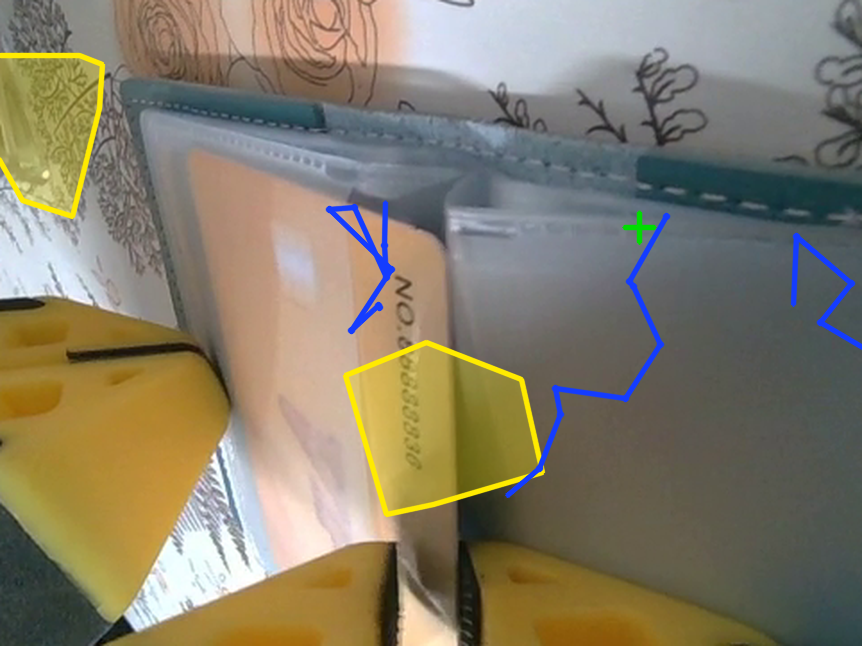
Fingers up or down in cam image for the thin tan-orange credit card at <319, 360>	up
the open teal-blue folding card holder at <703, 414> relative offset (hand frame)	right by 2.2 cm, up by 3.9 cm, back by 2.1 cm
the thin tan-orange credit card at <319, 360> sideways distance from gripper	left by 1.5 cm
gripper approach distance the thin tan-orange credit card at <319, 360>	1.3 cm
